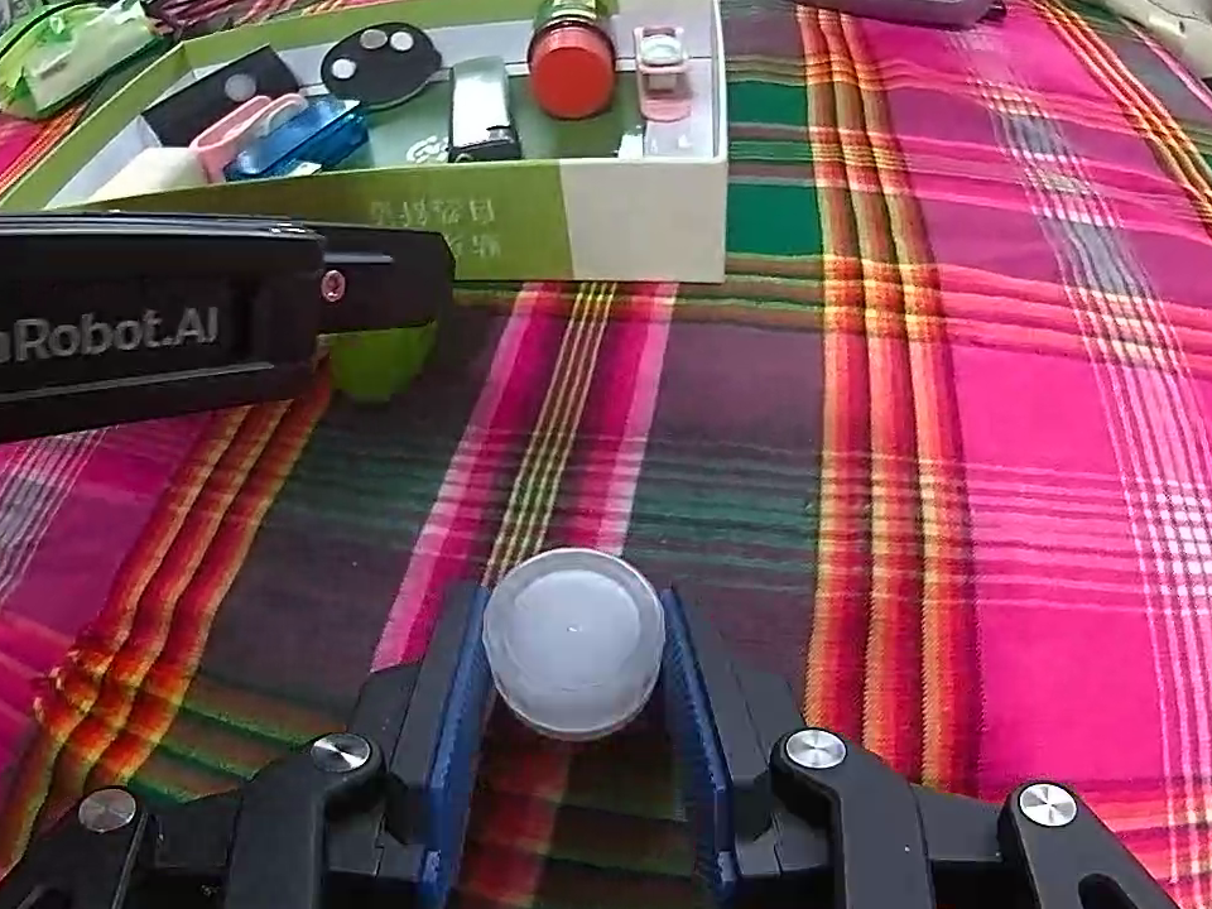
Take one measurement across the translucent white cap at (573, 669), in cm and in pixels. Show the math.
Actual size ≈ 2.9 cm
Edges: (573, 549), (573, 740)
Size in the image = 740 − 549 = 191 px
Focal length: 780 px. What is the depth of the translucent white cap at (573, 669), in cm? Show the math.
Depth = focal length × actual size ÷ size in the image = 780 × 2.9 ÷ 191 = 11.8 cm
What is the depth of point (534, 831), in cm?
10.7
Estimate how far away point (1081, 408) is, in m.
0.15
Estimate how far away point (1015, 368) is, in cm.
15.8
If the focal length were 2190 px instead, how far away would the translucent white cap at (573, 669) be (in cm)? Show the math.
Depth = focal length × actual size ÷ size in the image = 2190 × 2.9 ÷ 191 = 33.3 cm
